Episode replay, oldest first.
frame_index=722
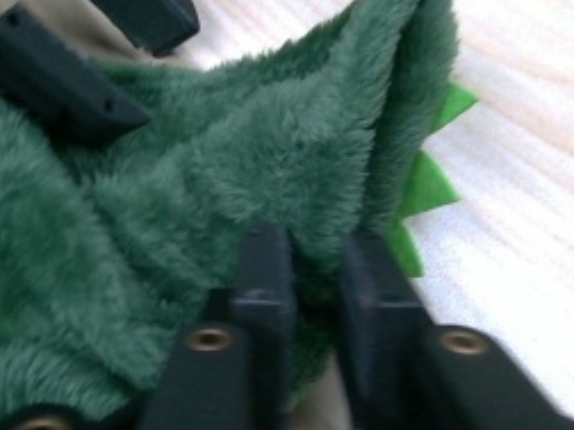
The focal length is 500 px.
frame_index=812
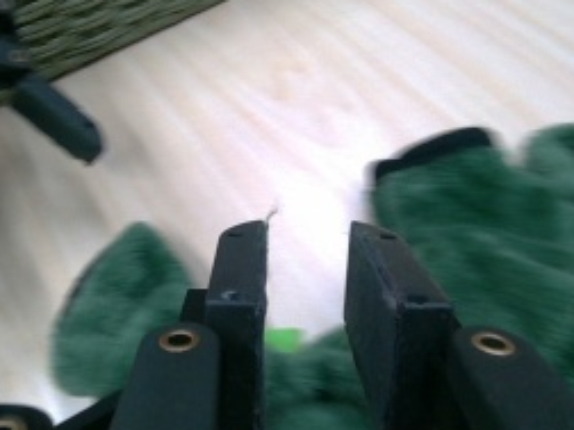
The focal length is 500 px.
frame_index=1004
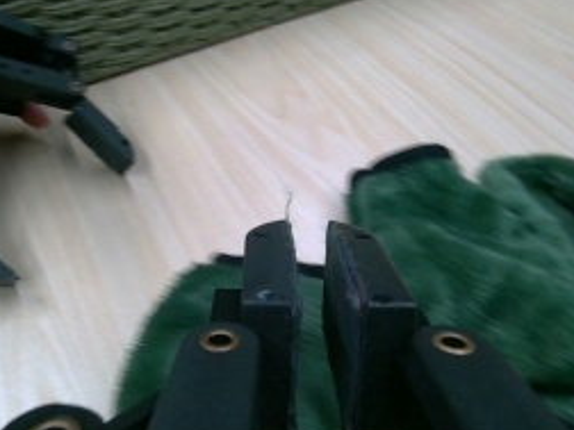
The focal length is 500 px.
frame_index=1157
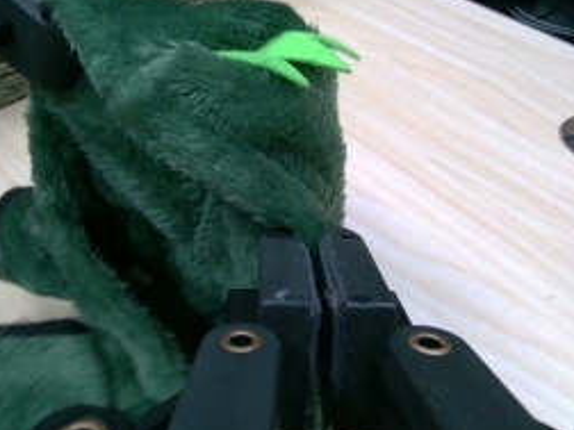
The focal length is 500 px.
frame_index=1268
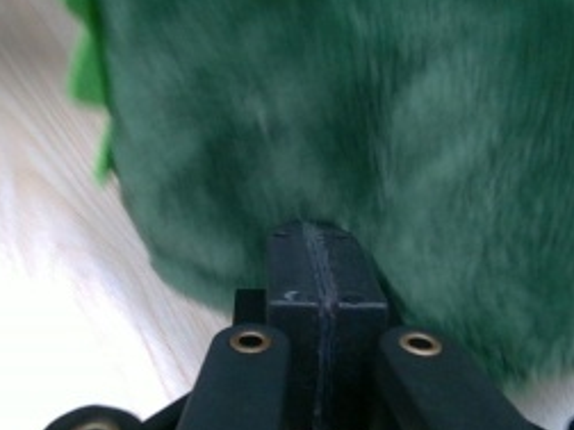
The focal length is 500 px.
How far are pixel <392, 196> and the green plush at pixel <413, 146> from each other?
0.7 inches
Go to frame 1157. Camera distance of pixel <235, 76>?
3.8 inches
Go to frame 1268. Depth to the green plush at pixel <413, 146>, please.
4.2 inches
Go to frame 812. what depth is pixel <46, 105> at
7.5 inches
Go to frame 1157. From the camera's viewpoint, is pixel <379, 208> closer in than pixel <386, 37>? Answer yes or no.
yes
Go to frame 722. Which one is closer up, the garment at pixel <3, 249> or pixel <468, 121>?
the garment at pixel <3, 249>
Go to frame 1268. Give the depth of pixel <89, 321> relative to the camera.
5.5 inches
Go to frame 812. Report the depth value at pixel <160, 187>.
9.1 inches
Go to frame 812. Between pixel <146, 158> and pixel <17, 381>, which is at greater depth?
pixel <146, 158>
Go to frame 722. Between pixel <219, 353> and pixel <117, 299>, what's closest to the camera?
pixel <219, 353>
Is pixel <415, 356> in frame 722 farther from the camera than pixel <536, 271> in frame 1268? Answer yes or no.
no
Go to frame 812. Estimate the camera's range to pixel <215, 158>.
9.4 inches
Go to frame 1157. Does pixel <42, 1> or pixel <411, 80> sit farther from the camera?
pixel <411, 80>
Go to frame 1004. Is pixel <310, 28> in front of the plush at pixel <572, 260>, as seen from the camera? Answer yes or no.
no
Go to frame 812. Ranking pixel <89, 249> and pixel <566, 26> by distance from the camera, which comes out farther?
pixel <566, 26>
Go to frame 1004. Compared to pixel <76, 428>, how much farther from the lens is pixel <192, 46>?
11.0 inches
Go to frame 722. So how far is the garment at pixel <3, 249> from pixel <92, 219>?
0.8 inches
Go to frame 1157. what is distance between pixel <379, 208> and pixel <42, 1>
8.2 inches
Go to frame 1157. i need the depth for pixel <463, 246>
10.7 inches
